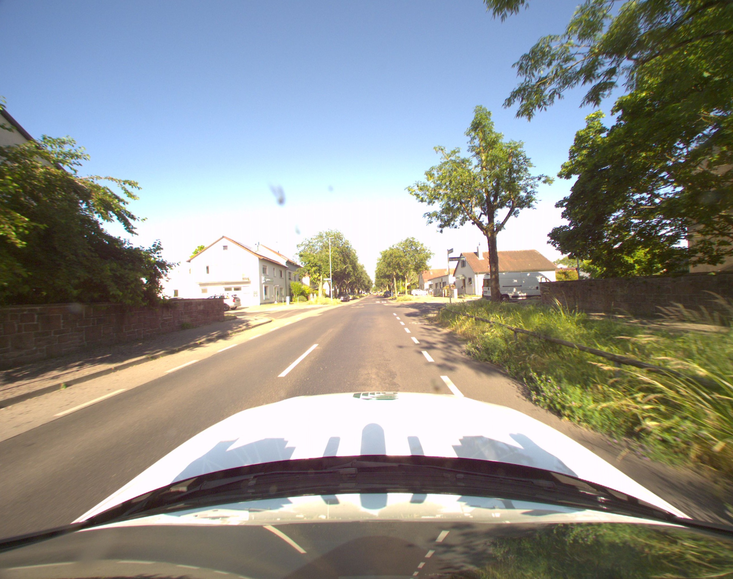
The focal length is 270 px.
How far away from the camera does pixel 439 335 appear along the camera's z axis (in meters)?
8.93

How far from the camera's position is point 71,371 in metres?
5.91

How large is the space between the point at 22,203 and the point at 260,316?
13.0 metres

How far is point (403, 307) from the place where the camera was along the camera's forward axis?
67.2 ft

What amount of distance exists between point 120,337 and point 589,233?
17.1 metres

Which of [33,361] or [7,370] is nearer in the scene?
[7,370]

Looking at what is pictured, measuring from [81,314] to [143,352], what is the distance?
7.40 ft

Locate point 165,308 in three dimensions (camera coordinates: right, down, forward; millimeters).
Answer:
(-8462, 842, 11285)

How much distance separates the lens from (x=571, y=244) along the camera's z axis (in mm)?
10810

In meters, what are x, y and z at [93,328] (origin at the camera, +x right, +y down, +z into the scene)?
(-8.50, 1.22, 8.38)

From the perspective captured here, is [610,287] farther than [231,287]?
No

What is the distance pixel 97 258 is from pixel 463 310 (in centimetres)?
1196

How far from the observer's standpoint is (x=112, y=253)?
880cm

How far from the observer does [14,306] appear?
6542mm

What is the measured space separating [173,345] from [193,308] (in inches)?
185

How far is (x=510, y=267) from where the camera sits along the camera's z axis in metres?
34.4

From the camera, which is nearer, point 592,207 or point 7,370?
point 7,370

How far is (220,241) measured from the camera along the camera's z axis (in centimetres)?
3490

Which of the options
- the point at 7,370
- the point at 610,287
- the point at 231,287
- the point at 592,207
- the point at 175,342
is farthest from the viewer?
the point at 231,287

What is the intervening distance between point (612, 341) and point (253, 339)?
9468 millimetres

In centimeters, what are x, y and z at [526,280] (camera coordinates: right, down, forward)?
(1227, -59, 2170)

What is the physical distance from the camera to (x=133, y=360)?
691 cm

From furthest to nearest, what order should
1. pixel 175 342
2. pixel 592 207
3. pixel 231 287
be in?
1. pixel 231 287
2. pixel 592 207
3. pixel 175 342
